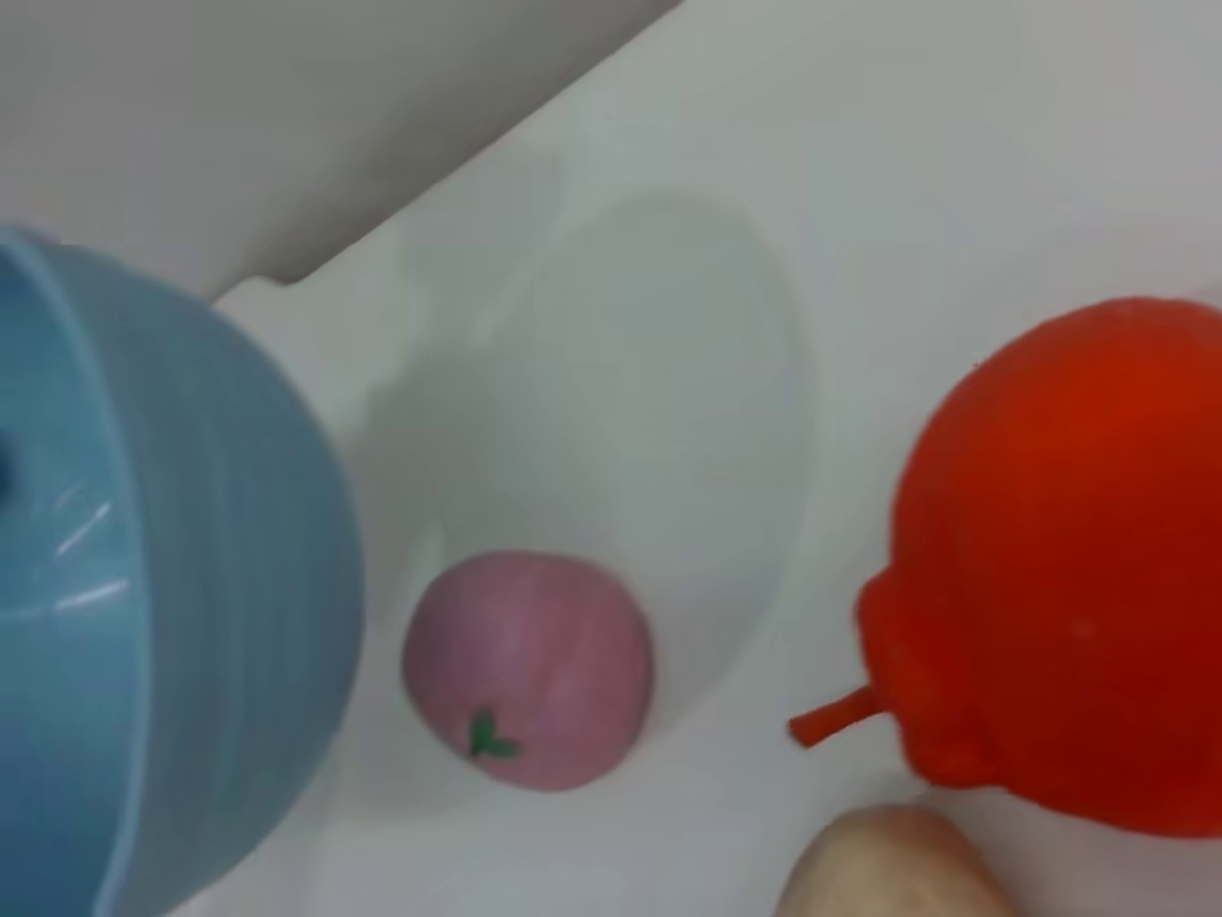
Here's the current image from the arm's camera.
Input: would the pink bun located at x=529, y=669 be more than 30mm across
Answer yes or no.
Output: Yes.
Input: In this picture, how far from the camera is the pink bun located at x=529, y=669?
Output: Around 0.279m.
